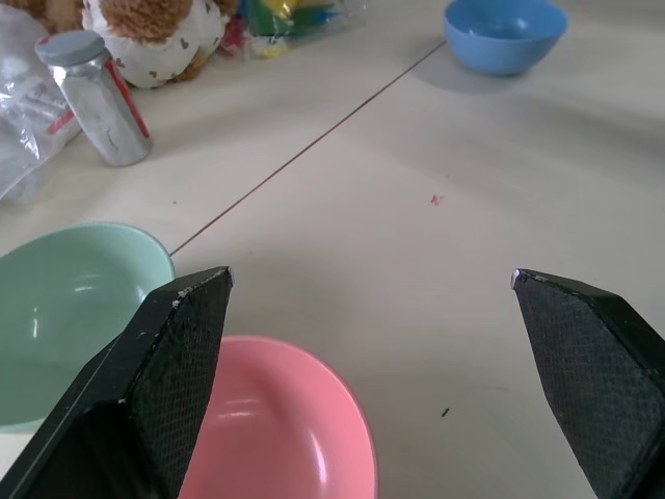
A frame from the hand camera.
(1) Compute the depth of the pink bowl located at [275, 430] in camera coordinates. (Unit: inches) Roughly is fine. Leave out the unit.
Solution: 8
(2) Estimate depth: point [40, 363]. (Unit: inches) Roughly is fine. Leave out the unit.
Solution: 9
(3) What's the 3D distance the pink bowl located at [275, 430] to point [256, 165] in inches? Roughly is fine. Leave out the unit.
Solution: 9
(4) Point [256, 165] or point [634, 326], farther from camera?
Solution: point [256, 165]
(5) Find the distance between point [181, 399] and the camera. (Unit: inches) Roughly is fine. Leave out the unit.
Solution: 3
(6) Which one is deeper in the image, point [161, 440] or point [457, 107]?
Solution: point [457, 107]
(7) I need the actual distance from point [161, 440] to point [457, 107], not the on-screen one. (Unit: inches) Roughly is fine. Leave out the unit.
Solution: 16
